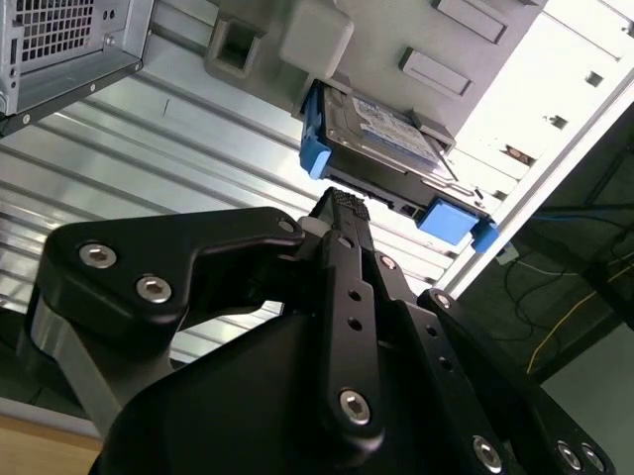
How far is the spot at (564,382) from me, looking through this camera?
a) 340 cm b) 85 cm c) 679 cm d) 171 cm
-> d
From this vantage point, how far off is the disk at (391,134)?
a) 36 cm b) 25 cm c) 18 cm d) 52 cm
-> b
Depth order question: does the spot at (430,157) come after the spot at (459,404) going away from the camera?
a) Yes b) No
-> a
Would you say the spot at (589,182) sits under 71 cm away from the camera?
a) Yes b) No
-> b
